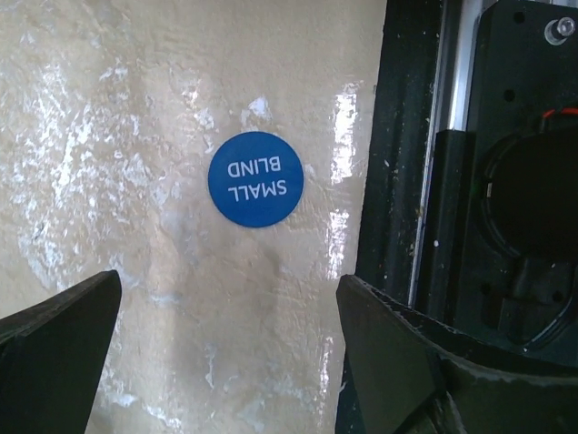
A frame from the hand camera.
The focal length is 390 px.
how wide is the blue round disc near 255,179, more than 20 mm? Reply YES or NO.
YES.
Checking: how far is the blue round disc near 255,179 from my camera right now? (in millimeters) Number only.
201
